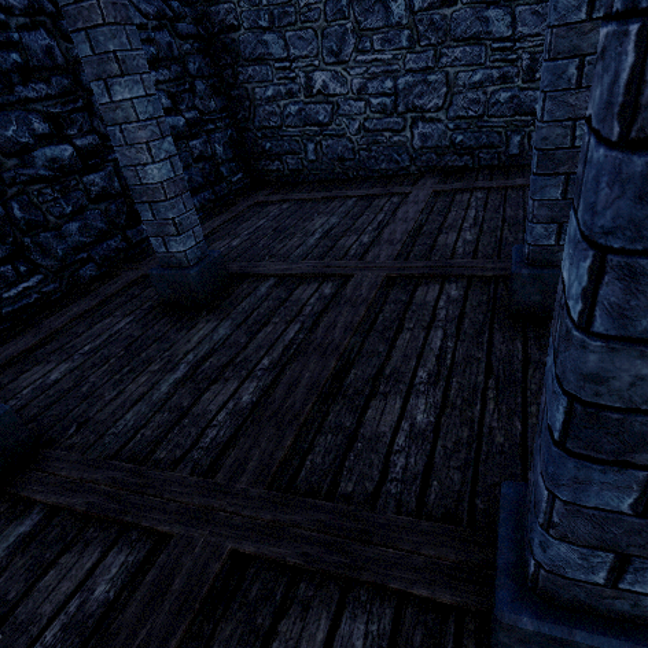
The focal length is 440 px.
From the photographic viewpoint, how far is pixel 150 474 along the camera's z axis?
7.96ft

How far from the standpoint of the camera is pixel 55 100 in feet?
17.4

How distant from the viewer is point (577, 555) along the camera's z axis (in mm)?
1051

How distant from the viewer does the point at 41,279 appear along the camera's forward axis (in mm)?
4970

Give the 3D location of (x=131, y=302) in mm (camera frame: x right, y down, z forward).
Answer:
(-2046, -200, 4782)

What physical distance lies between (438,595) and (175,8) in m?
8.49

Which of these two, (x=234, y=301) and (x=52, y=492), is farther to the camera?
(x=234, y=301)

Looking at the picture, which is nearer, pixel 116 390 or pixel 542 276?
pixel 542 276

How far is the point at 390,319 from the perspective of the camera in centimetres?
360

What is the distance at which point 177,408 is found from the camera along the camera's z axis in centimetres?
299

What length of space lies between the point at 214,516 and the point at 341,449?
744 millimetres

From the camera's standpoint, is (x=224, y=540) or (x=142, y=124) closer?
(x=224, y=540)

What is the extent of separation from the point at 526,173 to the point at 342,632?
6952 mm

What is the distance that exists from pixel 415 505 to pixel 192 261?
10.5 feet

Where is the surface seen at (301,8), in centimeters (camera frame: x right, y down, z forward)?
(-34, -490, 744)

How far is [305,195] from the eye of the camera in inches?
300

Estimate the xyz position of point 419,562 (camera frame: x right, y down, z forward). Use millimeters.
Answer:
(395, 991, 1721)

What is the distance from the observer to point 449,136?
7.54 m

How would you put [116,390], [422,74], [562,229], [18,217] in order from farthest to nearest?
1. [422,74]
2. [18,217]
3. [116,390]
4. [562,229]

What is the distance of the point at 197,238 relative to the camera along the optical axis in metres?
4.34

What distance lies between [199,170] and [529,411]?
6.63 meters

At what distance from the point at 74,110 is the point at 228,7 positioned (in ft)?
12.2

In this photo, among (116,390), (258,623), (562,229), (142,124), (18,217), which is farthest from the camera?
(18,217)
